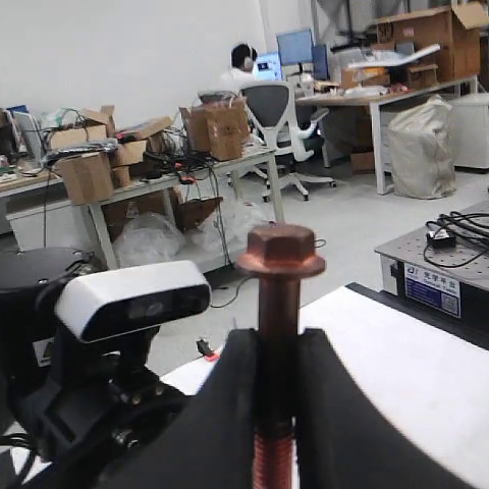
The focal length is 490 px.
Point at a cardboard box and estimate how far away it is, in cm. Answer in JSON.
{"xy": [85, 173], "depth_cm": 233.1}
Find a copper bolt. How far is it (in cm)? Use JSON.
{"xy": [280, 257], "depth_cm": 9.6}
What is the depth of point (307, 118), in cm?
461.3
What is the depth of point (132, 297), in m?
0.216
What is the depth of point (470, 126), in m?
3.831
